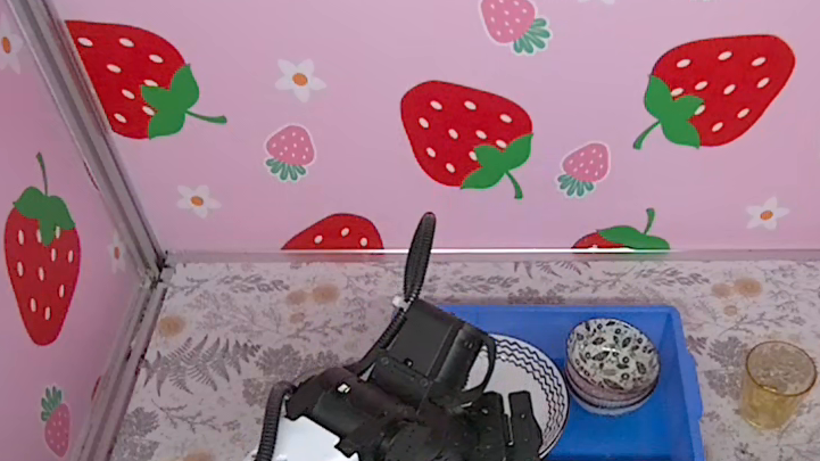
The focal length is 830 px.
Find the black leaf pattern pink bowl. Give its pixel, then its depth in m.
(613, 365), 1.053 m
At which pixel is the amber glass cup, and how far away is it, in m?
(773, 371), 1.057 m
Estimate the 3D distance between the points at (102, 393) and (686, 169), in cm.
86.8
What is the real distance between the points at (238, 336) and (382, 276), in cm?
22.2
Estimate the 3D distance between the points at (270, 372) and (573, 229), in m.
0.486
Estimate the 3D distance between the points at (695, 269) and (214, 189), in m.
0.709
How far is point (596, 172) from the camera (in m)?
1.172
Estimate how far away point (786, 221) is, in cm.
124.0
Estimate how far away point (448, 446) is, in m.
0.680
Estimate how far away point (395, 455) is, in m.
0.578
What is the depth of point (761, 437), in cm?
104.1
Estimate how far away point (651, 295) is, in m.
1.198
